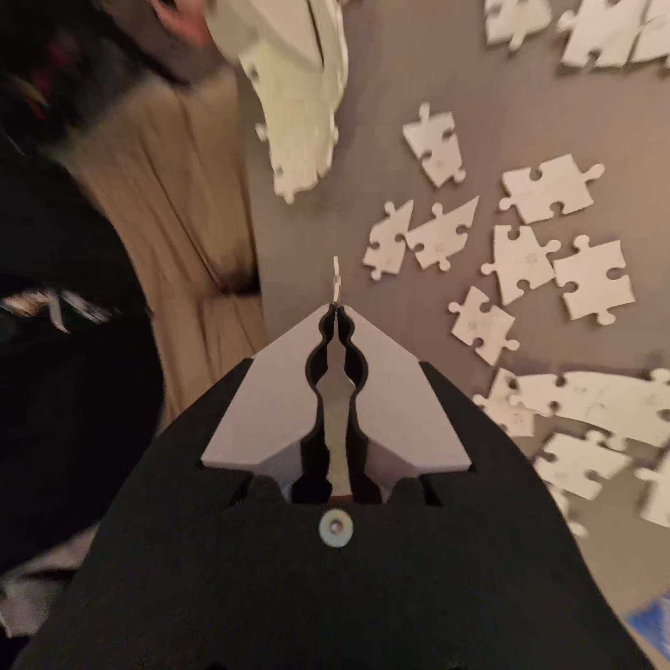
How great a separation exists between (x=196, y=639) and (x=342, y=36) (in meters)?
0.179

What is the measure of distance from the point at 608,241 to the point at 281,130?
0.181m

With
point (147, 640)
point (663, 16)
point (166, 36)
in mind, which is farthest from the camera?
point (166, 36)

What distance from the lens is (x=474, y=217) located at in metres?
0.151

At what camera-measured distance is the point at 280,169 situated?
17.7cm

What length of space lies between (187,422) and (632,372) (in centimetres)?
18.4

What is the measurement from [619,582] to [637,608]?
0.041ft

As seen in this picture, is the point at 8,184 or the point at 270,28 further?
the point at 8,184

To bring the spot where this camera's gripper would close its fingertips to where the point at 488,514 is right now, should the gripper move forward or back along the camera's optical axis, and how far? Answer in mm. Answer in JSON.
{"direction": "back", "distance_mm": 97}

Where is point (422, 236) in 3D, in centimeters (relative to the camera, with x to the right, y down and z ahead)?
(5.0, -5.6, 16.0)

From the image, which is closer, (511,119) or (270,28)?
(270,28)

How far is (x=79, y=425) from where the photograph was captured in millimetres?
207

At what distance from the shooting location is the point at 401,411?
0.077m

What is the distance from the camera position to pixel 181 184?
0.948 ft

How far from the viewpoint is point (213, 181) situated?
292 millimetres

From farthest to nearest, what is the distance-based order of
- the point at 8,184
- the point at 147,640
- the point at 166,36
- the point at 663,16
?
the point at 166,36
the point at 8,184
the point at 663,16
the point at 147,640

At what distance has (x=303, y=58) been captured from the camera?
0.423 ft

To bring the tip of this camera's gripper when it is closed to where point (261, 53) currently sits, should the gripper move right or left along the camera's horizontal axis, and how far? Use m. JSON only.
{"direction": "left", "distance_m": 0.039}

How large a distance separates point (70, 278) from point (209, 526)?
0.852 ft

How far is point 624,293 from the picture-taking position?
0.126 m

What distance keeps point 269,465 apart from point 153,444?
0.029 meters

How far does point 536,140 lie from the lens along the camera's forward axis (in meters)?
0.138

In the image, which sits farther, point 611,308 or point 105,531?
point 611,308

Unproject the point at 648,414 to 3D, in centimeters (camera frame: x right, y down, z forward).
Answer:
(13.9, 3.5, 12.5)

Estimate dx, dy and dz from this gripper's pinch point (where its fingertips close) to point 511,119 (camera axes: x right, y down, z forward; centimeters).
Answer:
(8.8, -9.4, -1.1)

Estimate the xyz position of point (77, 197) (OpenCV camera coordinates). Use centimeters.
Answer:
(-24.1, -12.9, 26.3)

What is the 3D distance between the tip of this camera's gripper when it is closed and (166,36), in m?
1.780
